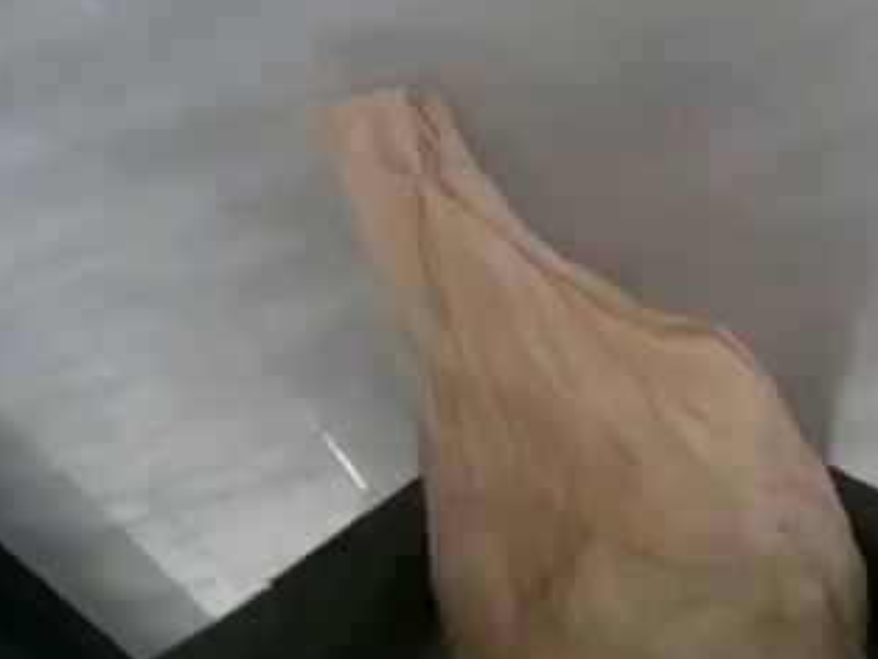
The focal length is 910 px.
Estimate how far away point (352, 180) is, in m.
0.085
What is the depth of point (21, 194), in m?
0.102
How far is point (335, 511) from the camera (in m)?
0.133
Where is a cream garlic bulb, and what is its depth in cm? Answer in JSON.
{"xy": [615, 551], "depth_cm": 7.3}
